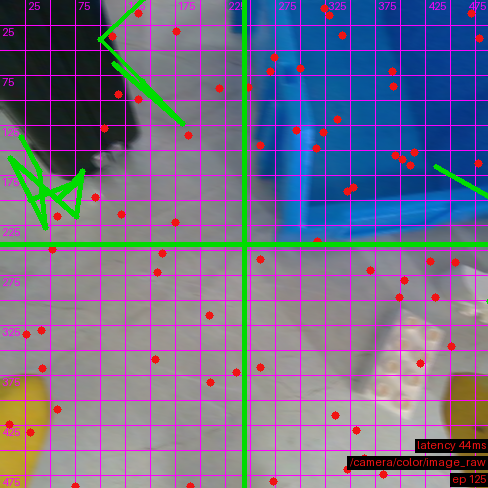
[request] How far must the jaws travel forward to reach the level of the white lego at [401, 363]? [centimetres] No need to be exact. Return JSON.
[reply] {"answer_cm": 13}
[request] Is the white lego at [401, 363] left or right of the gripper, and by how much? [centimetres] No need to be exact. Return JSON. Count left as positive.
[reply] {"left_cm": -10}
